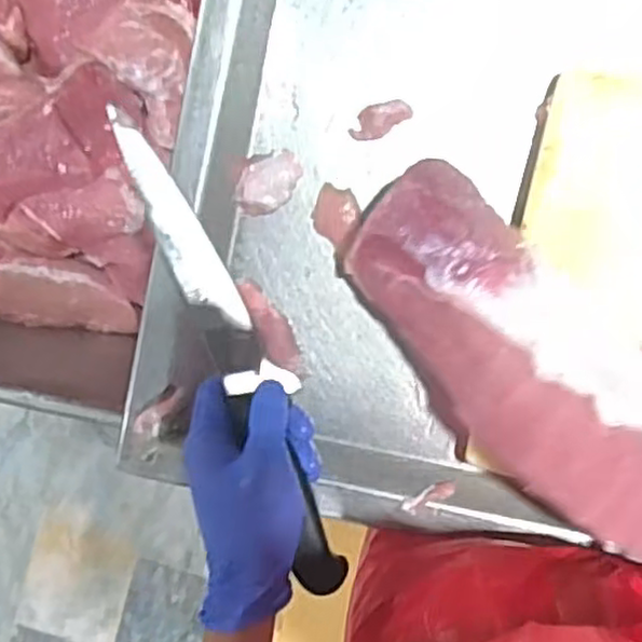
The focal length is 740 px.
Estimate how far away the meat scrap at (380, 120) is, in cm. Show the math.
Endpoints: (352, 138), (405, 102)
Actual size ≈ 4.9 cm
Size in the image = √((405 − 352)² + (138 − 102)²) = 64 px
Depth = focal length × actual size ÷ size in the image = 740 × 4.9 ÷ 64 = 56.7 cm
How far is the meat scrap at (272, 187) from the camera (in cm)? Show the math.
Endpoints: (236, 183), (297, 182)
Actual size ≈ 4.6 cm
Size in the image = √((297 − 236)² + (183 − 182)²) = 61 px
Depth = focal length × actual size ÷ size in the image = 740 × 4.6 ÷ 61 = 55.8 cm
